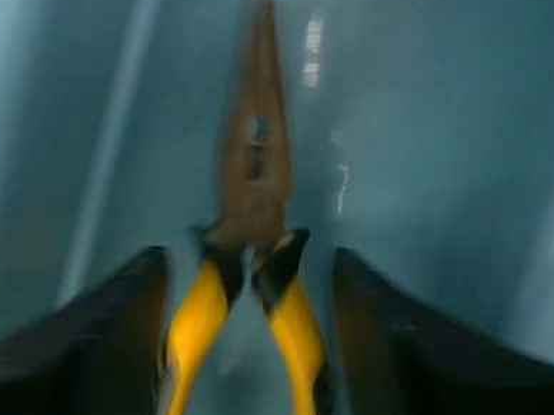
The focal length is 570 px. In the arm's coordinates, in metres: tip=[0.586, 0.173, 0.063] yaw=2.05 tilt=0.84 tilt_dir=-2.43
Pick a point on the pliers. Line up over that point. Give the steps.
Pliers: pixel (256, 173)
Spot straight below the gripper: (246, 260)
Error right in the image ≈ 0.006 m
Error up in the image ≈ 0.024 m
Image right, in the arm's axes = (cos(yaw), sin(yaw)) = (cos(2.05), sin(2.05)) = (-0.461, 0.887)
Image up, in the arm's axes = (-sin(yaw), cos(yaw)) = (-0.887, -0.461)
Move = error right × image right + error up × image up = 0.006 × (-0.461, 0.887) + 0.024 × (-0.887, -0.461) = (-0.024, -0.006) m
Goal = tip + move = (0.586, 0.173) + (-0.024, -0.006) = (0.562, 0.167) m
Length of the move = √((-0.024)² + (-0.006)²) = 0.025 m
Lined up to begin with (within 0.02 m)? 0.025 ≥ 0.02, so no
